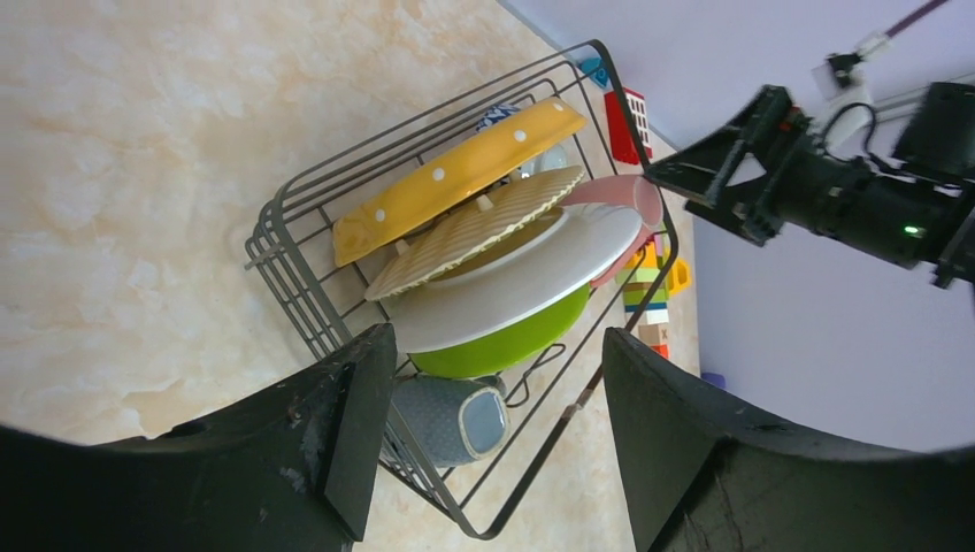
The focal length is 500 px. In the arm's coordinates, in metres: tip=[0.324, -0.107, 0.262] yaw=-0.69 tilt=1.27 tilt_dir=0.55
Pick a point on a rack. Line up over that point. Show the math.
Rack: at (316, 288)
Where the gripper would land: (221, 374)
Offset right in the picture ≈ 0.004 m
Offset up in the picture ≈ 0.038 m
Picture right, in the arm's axes = (cos(yaw), sin(yaw)) = (cos(-0.69), sin(-0.69)) = (0.771, -0.637)
Picture up, in the arm's axes = (-sin(yaw), cos(yaw)) = (0.637, 0.771)
Move = offset right × picture right + offset up × picture up = 0.004 × (0.771, -0.637) + 0.038 × (0.637, 0.771) = (0.027, 0.027) m
New position = tip + move = (0.324, -0.107) + (0.027, 0.027) = (0.351, -0.080) m
Length of the move = √(0.027² + 0.027²) = 0.038 m
Lined up already (within 0.02 m)? 0.038 ≥ 0.02, so no
